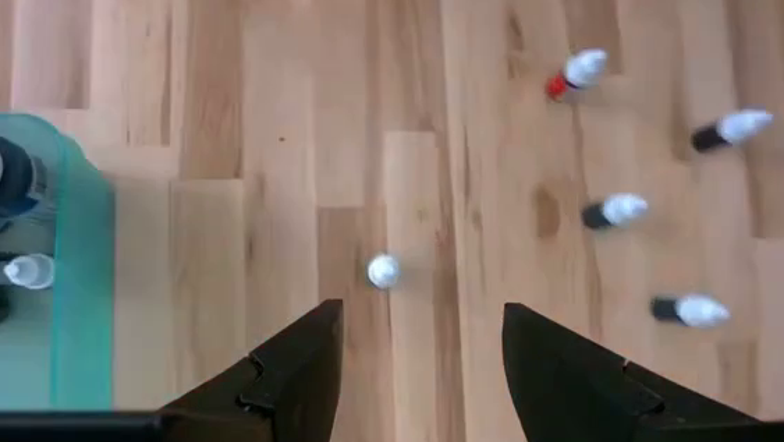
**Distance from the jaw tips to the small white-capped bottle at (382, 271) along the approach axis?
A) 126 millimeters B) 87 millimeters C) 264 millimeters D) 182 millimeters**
A) 126 millimeters

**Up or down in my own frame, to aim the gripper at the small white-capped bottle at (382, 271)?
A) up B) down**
B) down

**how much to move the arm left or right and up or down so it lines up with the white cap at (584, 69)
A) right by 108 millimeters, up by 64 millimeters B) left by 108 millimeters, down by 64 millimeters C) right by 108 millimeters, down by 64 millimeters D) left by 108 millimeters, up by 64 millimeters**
A) right by 108 millimeters, up by 64 millimeters

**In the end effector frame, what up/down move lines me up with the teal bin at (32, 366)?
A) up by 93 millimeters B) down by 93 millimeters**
B) down by 93 millimeters

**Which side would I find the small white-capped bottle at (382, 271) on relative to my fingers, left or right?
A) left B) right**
A) left

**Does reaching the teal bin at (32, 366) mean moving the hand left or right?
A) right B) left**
B) left

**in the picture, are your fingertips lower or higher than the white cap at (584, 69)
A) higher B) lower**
B) lower

